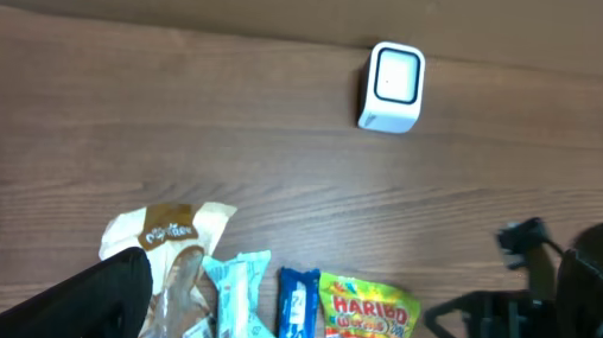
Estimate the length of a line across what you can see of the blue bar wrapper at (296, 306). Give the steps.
Physical size ≈ 4.7 cm
Edges: (279, 306), (316, 308)
Size in pixels = √((316 - 279)² + (308 - 306)²) = 37 px
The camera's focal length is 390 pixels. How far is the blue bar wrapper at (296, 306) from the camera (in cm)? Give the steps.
Distance from the camera = focal length · physical size / size in pixels = 390 · 4.7 / 37 = 49.5 cm
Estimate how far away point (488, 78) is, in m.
0.759
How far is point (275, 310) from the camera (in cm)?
49.8
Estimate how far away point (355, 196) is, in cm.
58.8
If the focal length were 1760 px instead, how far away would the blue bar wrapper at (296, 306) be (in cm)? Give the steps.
Distance from the camera = focal length · physical size / size in pixels = 1760 · 4.7 / 37 = 223.6 cm
